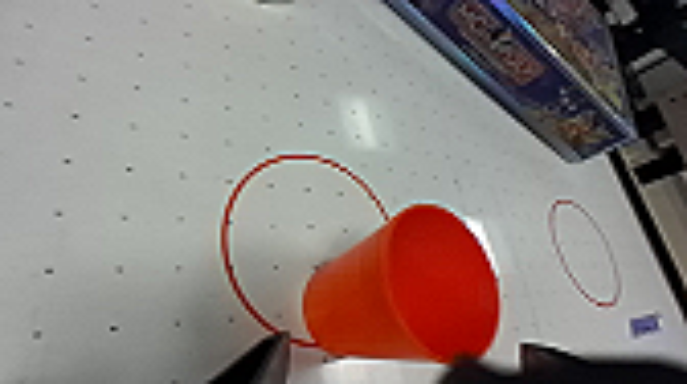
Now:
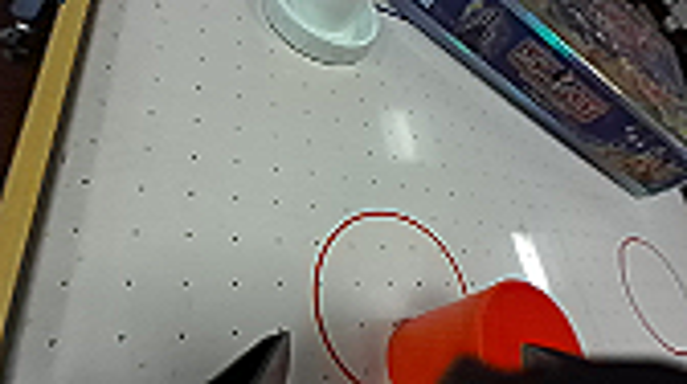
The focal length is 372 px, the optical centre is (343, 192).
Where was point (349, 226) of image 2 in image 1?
[267, 168]
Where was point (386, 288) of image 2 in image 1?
[306, 230]
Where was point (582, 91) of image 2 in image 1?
[519, 51]
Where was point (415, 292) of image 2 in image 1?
[340, 238]
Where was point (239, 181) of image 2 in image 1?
[138, 110]
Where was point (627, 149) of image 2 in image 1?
[561, 112]
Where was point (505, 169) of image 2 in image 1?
[442, 126]
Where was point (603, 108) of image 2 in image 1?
[538, 69]
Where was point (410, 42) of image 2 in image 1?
out of view
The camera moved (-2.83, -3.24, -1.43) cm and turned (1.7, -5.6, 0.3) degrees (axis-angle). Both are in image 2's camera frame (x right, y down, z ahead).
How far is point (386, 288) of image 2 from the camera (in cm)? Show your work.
Same point in image 1: (306, 230)
Lens distortion: small
Corrected for the turn = (306, 230) rotated by (-1.7, 5.6, -0.3) degrees = (343, 241)
Parallax in y = 241 − 288 = -47 px
Pixels from centre = 241 − 192 = 49 px
Depth = (focal length × move down − pixels from centre × move ahead) ÷ parallax = (372 × (-3.24) − 49 × (-1.43)) ÷ (-47) = (-1205.28 − (-70.07)) ÷ (-47) = -1135.21 ÷ (-47) = 24.2 cm
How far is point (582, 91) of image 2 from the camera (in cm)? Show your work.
Same point in image 1: (519, 51)
Lens distortion: small
Corrected for the turn = (519, 51) rotated by (-1.7, 5.6, -0.3) degrees = (563, 55)
Parallax in y = 55 − 91 = -36 px
Pixels from centre = 55 − 192 = -137 px
Depth = (focal length × move down − pixels from centre × move ahead) ÷ parallax = (372 × (-3.24) − (-137) × (-1.43)) ÷ (-36) = (-1205.28 − 195.91) ÷ (-36) = -1401.19 ÷ (-36) = 38.9 cm
